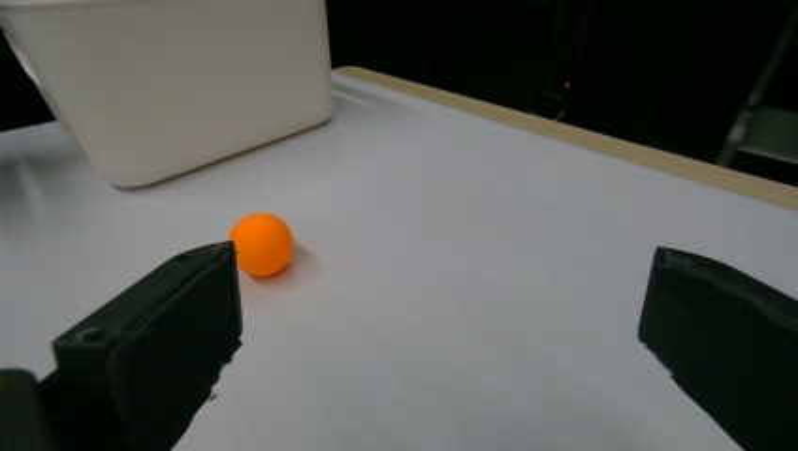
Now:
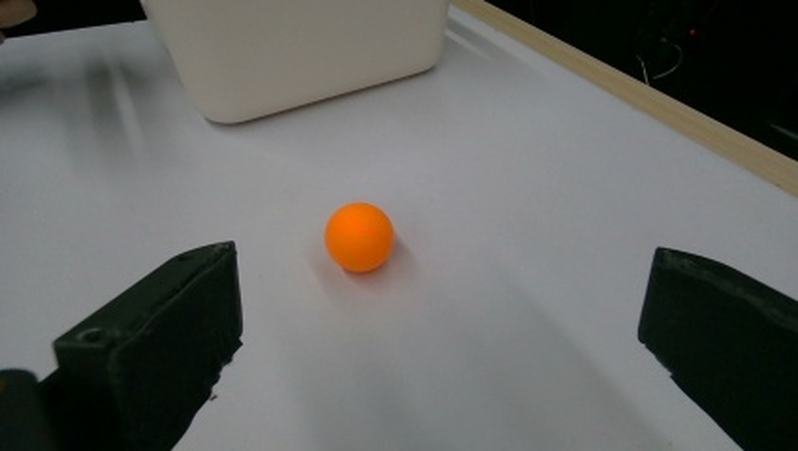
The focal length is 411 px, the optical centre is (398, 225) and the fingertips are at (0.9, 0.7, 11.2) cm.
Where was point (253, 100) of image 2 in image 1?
[157, 161]
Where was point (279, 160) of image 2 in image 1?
[187, 208]
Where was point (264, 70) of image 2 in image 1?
[164, 132]
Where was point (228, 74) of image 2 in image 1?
[129, 137]
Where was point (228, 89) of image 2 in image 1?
[131, 151]
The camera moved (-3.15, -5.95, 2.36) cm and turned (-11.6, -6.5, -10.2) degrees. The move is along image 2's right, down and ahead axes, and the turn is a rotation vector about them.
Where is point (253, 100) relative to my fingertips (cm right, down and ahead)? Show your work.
Same point in image 1: (157, 161)
Lens distortion: small
Without the rotation = (157, 161) rotated by (11.6, 6.5, 10.2) degrees = (225, 40)
Disparity in y = 40 - 100 = -60 px
Pixels from centre = 40 - 225 = -185 px
Depth = (focal length * move down - pixels from centre * move ahead) / disparity = (411 * (-5.95) - (-185) * 2.36) / (-60) = (-2445.45 - (-436.6)) / (-60) = -2008.85 / (-60) = 33.5 cm
Right of the camera = (x - centre x) * depth / focal length = (253 - 398) * 33.5 / 411 = -11.8 cm
Down from the camera = (y - centre y) * depth / focal length = (100 - 225) * 33.5 / 411 = -10.2 cm
From the fingertips = (right, down, depth) - fingertips = (-11.8, -10.2, 33.5) - (0.9, 0.7, 11.2) = (-12.7, -10.9, 22.3) cm
Is that point where the fingertips would close? no
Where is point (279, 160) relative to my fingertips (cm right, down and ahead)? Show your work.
Same point in image 1: (187, 208)
Lens distortion: small
Without the rotation = (187, 208) rotated by (11.6, 6.5, 10.2) degrees = (250, 93)
Disparity in y = 93 - 160 = -67 px
Pixels from centre = 93 - 225 = -132 px
Depth = (focal length * move down - pixels from centre * move ahead) / disparity = (411 * (-5.95) - (-132) * 2.36) / (-67) = (-2445.45 - (-311.52)) / (-67) = -2133.93 / (-67) = 31.8 cm
Right of the camera = (x - centre x) * depth / focal length = (279 - 398) * 31.8 / 411 = -9.2 cm
Down from the camera = (y - centre y) * depth / focal length = (160 - 225) * 31.8 / 411 = -5.0 cm
From the fingertips = (right, down, depth) - fingertips = (-9.2, -5.0, 31.8) - (0.9, 0.7, 11.2) = (-10.1, -5.7, 20.6) cm
Is that point where the fingertips would close? no
